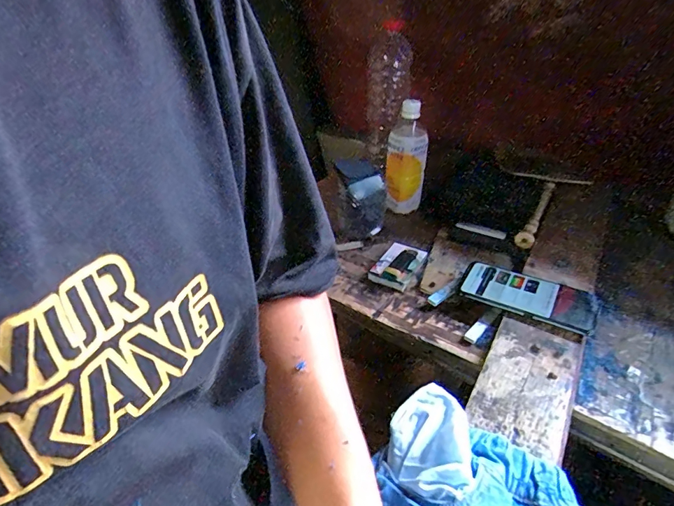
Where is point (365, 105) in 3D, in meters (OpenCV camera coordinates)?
(0.056, -0.294, 0.801)

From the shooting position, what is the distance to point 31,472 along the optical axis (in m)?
0.144

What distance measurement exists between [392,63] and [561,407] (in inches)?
23.24

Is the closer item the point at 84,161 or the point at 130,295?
the point at 84,161

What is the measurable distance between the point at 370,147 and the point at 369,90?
0.354 ft

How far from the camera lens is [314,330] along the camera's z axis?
310 millimetres

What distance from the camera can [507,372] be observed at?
1.499 ft

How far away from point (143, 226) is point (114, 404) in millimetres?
74

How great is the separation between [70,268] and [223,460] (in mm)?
162

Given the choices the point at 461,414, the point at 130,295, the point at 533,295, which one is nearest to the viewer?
the point at 130,295

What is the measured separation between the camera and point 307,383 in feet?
0.928

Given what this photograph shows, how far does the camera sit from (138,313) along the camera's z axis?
167 millimetres

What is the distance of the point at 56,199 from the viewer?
5.20 inches

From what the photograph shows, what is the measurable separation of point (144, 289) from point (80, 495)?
88mm

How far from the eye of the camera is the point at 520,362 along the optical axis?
1.526 feet

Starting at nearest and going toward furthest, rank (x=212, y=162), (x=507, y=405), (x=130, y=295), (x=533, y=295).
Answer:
(x=130, y=295) → (x=212, y=162) → (x=507, y=405) → (x=533, y=295)

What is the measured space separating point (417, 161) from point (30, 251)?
0.659m

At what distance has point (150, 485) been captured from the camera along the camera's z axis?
0.647 ft

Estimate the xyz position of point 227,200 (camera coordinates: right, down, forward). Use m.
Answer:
(-0.057, -0.028, 0.211)

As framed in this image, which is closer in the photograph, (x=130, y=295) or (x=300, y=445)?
(x=130, y=295)

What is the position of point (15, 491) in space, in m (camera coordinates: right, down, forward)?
(-0.114, 0.085, 0.143)

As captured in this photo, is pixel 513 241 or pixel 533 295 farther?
pixel 513 241

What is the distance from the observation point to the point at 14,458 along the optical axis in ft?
0.452
